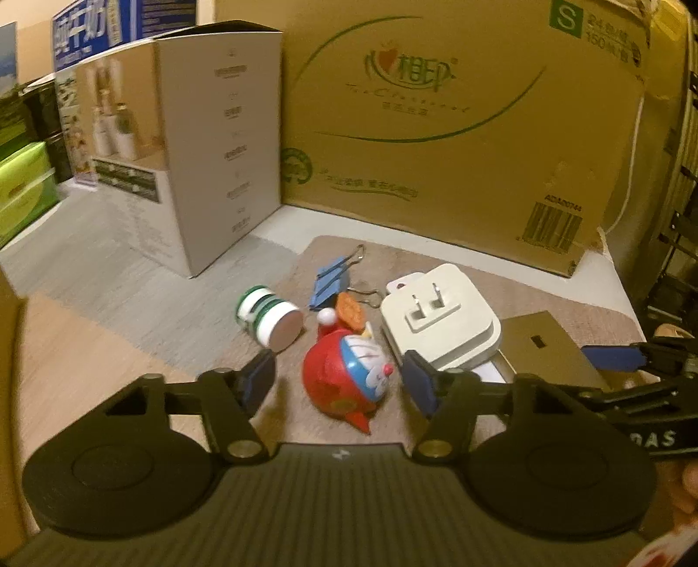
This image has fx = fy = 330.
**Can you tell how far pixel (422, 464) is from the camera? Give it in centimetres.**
5.6

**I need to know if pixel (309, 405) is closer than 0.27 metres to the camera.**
Yes

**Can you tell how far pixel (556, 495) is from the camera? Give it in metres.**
0.038

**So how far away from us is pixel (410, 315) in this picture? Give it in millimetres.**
178

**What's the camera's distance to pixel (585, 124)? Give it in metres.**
0.185

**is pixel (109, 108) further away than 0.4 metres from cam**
No

